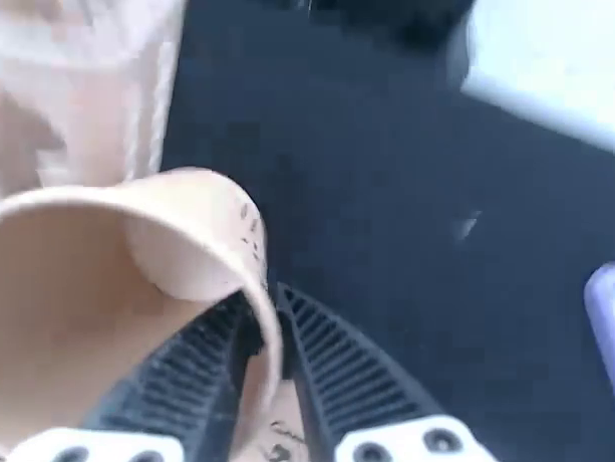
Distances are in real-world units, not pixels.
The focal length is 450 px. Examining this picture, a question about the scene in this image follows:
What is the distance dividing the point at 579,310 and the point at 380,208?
0.17m

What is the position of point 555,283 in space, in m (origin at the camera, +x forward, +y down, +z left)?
(0.347, 0.040, -0.187)

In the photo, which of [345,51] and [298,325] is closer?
[298,325]

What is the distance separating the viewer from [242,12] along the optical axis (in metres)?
0.37

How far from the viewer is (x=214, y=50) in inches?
13.78

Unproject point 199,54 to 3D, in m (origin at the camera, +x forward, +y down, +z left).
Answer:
(0.345, -0.133, 0.082)

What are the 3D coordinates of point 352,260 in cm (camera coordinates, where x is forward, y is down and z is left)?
(30.5, 2.0, -3.0)

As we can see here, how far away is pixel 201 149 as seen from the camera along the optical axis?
31.1 cm

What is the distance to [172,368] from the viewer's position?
9.3 centimetres

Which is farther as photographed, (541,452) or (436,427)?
(541,452)

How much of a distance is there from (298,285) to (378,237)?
7.2 cm

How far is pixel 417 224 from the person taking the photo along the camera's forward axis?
1.099ft

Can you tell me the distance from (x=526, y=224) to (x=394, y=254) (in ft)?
0.40

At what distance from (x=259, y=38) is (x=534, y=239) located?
0.27 m

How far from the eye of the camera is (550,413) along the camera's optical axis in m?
0.30

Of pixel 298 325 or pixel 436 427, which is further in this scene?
pixel 298 325

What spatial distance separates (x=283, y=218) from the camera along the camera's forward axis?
30.4cm

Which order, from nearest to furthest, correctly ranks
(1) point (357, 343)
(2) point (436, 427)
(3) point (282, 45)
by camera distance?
(2) point (436, 427)
(1) point (357, 343)
(3) point (282, 45)

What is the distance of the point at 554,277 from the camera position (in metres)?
0.35

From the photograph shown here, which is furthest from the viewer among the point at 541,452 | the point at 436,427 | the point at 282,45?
the point at 282,45

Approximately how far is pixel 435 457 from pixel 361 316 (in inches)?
8.48

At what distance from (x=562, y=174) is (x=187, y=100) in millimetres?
317

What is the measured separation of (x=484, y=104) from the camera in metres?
0.41
